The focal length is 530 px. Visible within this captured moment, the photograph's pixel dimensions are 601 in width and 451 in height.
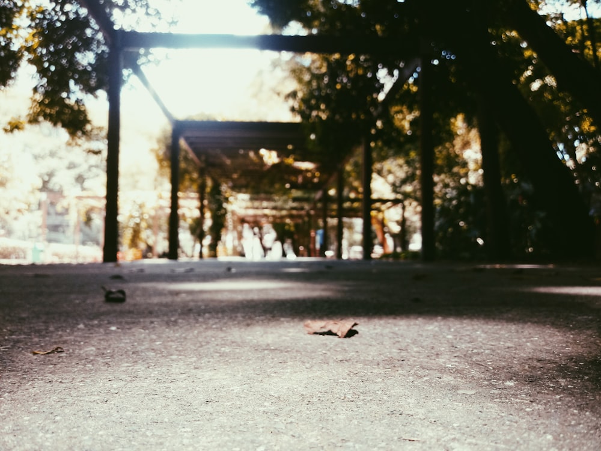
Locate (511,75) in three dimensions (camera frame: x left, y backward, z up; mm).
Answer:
(-2452, -6117, 1745)

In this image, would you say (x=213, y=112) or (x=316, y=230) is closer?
(x=213, y=112)

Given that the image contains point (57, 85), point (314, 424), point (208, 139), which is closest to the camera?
point (314, 424)

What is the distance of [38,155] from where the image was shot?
34.7 metres

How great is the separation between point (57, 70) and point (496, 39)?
199 inches

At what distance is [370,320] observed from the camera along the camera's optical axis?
186cm

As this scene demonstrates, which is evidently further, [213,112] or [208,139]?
[213,112]

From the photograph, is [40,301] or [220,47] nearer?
[40,301]

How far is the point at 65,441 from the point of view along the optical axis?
71 cm

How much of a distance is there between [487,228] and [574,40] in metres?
3.58

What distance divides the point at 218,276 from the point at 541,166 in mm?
3570

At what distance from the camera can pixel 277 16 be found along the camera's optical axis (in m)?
7.37

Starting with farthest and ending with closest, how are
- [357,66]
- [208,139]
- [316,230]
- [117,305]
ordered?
[316,230] → [208,139] → [357,66] → [117,305]

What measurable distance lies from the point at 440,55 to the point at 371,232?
4.54 metres

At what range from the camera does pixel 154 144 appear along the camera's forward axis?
1630cm

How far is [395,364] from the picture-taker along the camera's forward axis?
3.81ft

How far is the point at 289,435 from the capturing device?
2.40ft

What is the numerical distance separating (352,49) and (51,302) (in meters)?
5.59

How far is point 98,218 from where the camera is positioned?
33.7 meters

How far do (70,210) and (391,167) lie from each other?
14148mm

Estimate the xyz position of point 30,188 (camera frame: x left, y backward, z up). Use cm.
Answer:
(1190, -2314, 163)

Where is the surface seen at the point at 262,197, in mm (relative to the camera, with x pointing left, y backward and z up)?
(1474, -20297, 1079)

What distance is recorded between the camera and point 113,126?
276 inches
